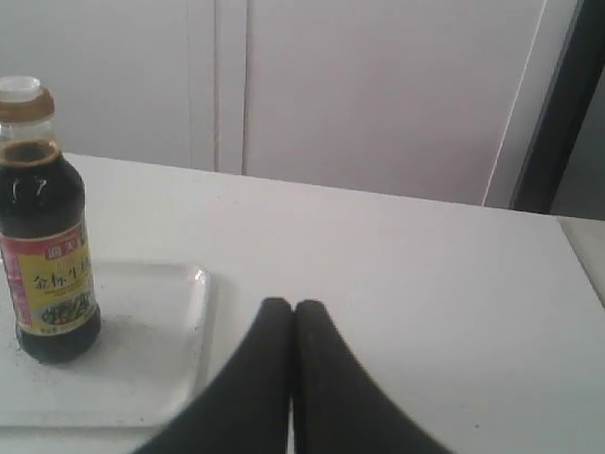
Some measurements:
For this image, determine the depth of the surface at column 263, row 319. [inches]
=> Around 4.3 in.
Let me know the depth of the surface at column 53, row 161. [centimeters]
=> Around 38.3 cm.
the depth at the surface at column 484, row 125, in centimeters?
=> Around 108.8 cm.
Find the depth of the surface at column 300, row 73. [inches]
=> Around 43.2 in.
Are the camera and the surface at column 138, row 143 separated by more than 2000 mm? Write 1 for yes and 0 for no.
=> 0
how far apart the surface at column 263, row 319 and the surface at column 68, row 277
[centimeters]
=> Around 35.7 cm.
